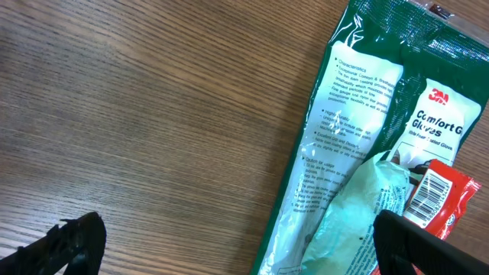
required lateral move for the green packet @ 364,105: right
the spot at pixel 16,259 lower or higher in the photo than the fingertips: lower
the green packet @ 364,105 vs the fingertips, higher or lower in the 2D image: higher
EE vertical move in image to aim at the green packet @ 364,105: up
